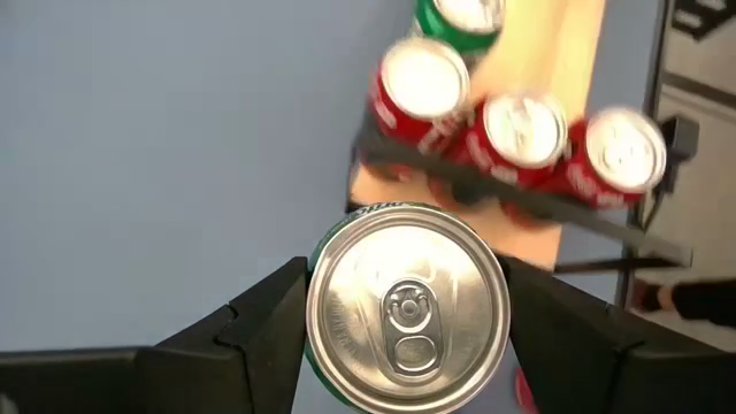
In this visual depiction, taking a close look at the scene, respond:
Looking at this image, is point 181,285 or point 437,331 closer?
point 437,331

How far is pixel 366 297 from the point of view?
9.7 cm

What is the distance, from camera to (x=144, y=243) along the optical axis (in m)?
0.33

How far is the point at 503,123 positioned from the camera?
0.22 meters

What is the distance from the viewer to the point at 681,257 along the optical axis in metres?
0.20

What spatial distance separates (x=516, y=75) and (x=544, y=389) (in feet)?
1.14

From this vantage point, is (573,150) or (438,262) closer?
(438,262)

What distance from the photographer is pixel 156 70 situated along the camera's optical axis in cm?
36.8

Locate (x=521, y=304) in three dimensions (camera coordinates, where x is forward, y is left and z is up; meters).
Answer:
(0.091, -0.037, -0.023)

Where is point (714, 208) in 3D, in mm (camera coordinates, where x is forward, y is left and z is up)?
(1268, -1183, 7)

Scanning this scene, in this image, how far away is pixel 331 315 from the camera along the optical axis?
0.312 feet

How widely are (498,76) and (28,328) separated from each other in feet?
1.56

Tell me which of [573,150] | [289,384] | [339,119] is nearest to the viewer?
[289,384]

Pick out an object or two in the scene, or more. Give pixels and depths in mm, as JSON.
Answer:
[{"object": "green can", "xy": [405, 305], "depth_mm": 97}]

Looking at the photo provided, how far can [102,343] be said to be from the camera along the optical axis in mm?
313

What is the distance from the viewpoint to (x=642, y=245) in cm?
20.0

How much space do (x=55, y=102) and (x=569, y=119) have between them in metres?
0.49

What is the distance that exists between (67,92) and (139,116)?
0.236ft
